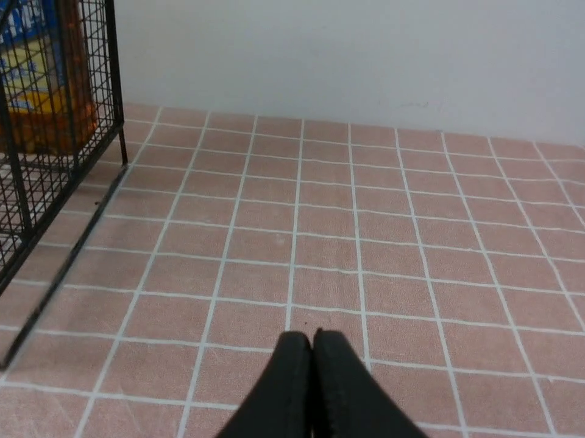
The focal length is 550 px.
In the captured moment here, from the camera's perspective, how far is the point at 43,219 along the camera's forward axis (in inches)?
14.25

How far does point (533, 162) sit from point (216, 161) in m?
0.31

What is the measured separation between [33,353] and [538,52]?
0.50m

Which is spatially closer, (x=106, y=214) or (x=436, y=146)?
(x=106, y=214)

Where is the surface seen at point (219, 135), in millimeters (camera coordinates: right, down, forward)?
(-73, -83, 553)

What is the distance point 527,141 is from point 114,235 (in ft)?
1.41

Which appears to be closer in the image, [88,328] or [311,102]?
[88,328]

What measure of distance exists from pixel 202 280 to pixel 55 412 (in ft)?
0.41

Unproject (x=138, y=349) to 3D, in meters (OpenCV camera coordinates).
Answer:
(-0.090, 0.076, 0.321)

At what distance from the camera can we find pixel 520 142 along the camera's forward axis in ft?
1.92

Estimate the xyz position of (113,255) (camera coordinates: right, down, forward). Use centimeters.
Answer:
(-12.6, 2.6, 39.0)

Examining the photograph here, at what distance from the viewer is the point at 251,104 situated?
0.59m

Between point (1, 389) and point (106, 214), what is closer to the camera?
point (1, 389)

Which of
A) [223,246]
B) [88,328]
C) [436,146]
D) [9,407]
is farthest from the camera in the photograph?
[436,146]

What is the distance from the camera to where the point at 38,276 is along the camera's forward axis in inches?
14.43

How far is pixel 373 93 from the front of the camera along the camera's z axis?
57.2 cm

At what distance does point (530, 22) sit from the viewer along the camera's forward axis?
0.52 meters

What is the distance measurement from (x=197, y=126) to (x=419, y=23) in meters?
0.24

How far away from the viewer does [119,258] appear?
38.8cm

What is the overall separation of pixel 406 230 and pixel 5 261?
283mm

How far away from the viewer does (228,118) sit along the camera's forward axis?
58.6 cm

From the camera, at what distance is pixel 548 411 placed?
0.996ft

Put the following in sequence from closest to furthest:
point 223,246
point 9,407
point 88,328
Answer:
point 9,407 < point 88,328 < point 223,246
